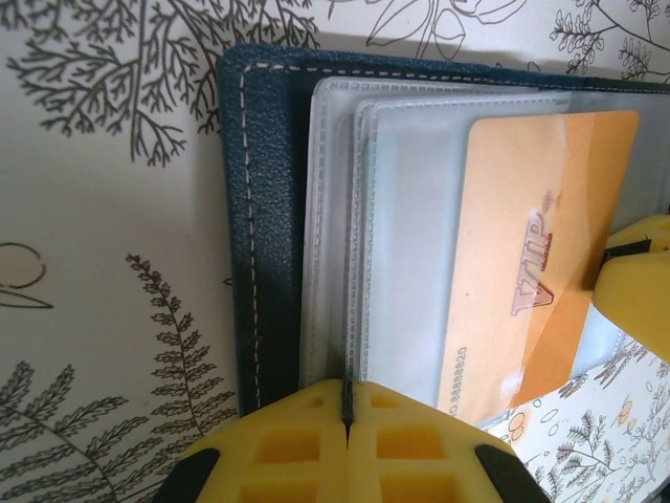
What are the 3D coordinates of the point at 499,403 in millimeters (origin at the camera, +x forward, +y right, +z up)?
(121, 48, -45)

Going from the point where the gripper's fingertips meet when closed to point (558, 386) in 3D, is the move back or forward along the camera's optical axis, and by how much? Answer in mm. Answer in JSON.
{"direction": "forward", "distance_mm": 41}

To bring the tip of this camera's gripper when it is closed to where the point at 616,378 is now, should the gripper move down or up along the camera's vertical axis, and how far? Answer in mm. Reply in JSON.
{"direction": "down", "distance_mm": 25}

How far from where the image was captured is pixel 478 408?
116mm

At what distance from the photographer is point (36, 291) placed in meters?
0.062

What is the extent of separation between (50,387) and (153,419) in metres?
0.019

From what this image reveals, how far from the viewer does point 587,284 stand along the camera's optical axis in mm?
121

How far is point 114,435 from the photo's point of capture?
0.246 feet

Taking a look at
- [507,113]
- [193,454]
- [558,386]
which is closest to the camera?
[193,454]

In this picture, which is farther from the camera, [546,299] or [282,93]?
[546,299]

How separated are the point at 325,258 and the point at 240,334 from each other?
2.2 cm

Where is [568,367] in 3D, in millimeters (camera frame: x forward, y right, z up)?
(134, 76, -38)

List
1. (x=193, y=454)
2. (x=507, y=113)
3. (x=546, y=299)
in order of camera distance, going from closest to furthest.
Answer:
(x=193, y=454)
(x=507, y=113)
(x=546, y=299)

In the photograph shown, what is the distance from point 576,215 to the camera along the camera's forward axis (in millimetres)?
106

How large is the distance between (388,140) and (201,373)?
58 millimetres

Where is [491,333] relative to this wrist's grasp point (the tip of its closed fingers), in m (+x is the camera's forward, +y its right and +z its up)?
(0.013, 0.038, 0.013)

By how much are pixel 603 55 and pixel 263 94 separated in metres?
0.107

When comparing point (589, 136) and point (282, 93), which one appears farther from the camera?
point (589, 136)

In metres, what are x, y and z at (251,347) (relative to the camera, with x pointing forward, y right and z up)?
(0.079, -0.017, -0.018)

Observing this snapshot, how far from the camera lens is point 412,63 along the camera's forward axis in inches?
3.20

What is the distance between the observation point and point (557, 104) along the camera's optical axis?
0.094m

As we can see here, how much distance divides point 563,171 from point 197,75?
3.33 inches

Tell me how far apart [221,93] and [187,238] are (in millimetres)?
25

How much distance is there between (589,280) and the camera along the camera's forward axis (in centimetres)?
12.1

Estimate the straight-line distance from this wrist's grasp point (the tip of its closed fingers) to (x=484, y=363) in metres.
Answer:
0.041

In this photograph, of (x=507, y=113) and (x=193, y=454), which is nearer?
(x=193, y=454)

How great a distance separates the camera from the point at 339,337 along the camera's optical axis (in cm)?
8.6
